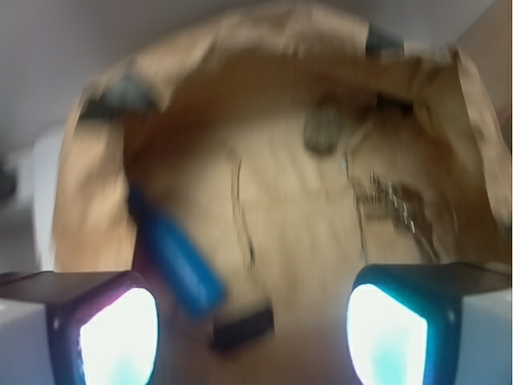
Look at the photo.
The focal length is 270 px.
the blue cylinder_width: 3.0 cm
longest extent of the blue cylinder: 11.4 cm
